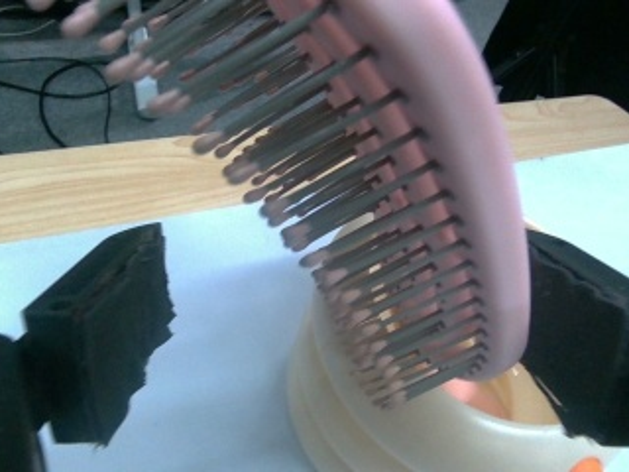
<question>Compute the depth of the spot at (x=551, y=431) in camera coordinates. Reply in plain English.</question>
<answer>Roughly 10.9 centimetres from the viewpoint.</answer>
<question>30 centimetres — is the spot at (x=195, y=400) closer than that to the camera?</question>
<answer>Yep</answer>
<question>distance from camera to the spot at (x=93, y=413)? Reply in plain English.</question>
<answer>6.6 centimetres from the camera.</answer>
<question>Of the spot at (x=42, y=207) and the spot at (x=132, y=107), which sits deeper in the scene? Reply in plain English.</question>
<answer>It's the spot at (x=132, y=107).</answer>
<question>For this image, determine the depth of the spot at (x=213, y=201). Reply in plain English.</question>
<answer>The depth is 29.0 centimetres.</answer>
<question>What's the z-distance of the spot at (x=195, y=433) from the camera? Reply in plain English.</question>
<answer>It's roughly 18.1 centimetres from the lens.</answer>
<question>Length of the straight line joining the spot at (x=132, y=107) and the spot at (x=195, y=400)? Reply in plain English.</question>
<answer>Close to 127.4 centimetres.</answer>
